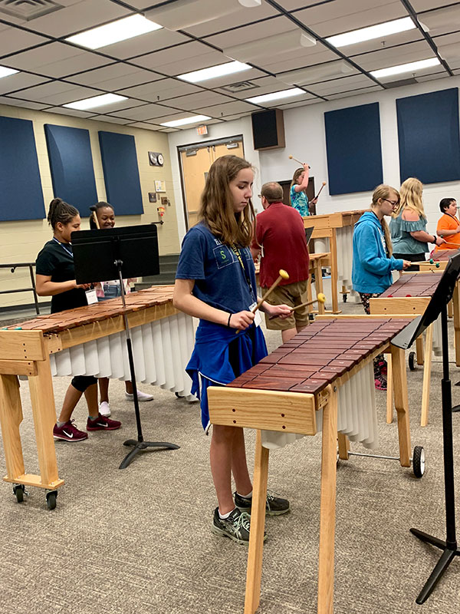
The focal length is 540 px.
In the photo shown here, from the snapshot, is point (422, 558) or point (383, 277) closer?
point (422, 558)

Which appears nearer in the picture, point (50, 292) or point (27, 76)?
point (50, 292)

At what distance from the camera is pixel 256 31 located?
242 inches

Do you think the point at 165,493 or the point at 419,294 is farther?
the point at 419,294

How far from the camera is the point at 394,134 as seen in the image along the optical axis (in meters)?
9.70

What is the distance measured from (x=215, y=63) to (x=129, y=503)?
6.09 metres

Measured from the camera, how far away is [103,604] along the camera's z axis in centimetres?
202

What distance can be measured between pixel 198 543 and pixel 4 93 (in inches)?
286

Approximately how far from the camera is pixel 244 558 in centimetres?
222

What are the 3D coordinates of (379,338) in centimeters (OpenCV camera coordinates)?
(59, 13, 214)

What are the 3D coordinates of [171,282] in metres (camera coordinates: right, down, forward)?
(-1.11, -0.46, 10.23)

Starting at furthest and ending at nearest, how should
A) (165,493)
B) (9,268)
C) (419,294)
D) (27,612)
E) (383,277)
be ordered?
(9,268) > (383,277) > (419,294) > (165,493) > (27,612)

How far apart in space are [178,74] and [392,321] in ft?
20.1

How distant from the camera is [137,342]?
3406 mm

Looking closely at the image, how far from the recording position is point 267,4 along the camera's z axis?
214 inches

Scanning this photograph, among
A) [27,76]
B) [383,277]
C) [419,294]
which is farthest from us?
[27,76]

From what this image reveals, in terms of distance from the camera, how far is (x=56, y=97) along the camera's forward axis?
8.00 m

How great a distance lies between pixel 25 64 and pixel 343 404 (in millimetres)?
6194

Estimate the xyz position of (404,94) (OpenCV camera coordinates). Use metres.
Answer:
(3.06, -3.73, 9.52)

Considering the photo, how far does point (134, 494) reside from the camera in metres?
2.88

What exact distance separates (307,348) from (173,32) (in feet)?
16.5

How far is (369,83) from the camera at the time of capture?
29.7ft

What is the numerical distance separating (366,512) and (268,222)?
248cm
